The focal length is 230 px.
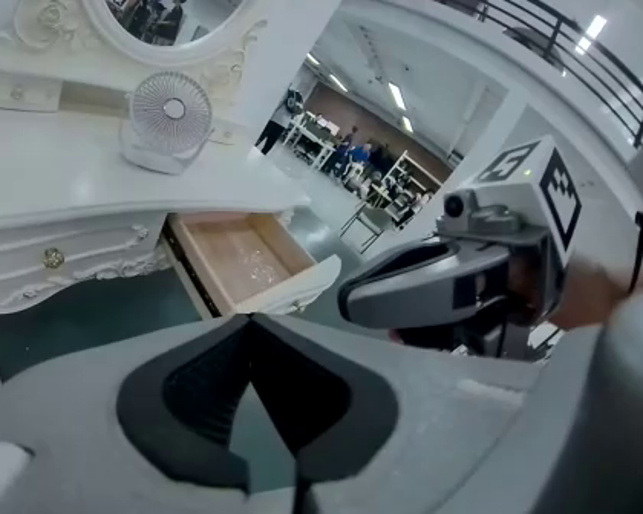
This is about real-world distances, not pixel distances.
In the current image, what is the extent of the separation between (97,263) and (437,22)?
3240 millimetres

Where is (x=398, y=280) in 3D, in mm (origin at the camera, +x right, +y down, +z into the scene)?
(43, 14, 135)

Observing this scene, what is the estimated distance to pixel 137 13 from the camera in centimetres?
22.7

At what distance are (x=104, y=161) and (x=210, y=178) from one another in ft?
0.751

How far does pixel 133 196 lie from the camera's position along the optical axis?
263 millimetres

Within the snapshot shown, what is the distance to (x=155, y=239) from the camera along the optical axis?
0.375m

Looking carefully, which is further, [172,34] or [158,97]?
[172,34]

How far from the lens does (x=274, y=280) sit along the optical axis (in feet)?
1.931

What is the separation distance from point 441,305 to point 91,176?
0.432m

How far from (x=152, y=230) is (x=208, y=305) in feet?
0.578

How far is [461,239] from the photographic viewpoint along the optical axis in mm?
174

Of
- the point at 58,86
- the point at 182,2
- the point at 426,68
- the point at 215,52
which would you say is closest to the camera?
the point at 58,86

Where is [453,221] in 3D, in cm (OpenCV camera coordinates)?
(10.8, -2.5, 18.5)

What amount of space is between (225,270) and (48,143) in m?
0.436

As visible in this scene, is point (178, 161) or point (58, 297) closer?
point (178, 161)

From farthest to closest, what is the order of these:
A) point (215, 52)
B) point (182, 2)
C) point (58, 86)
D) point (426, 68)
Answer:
point (426, 68), point (215, 52), point (182, 2), point (58, 86)

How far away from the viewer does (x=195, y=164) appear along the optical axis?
1.442 ft

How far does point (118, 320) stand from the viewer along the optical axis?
705mm

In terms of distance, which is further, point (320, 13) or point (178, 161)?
point (320, 13)

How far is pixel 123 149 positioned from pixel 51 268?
0.787 ft

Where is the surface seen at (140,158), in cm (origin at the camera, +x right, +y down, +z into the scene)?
(-31.3, -16.4, 29.5)

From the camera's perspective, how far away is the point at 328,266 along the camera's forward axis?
0.597m

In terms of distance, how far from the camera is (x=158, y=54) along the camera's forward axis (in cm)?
33.2
